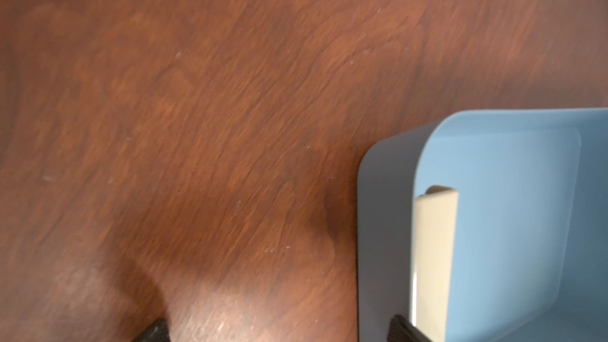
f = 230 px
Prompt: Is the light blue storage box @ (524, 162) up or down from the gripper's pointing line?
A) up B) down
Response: A)

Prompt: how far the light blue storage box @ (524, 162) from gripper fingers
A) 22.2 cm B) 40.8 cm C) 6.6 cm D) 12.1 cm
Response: A)

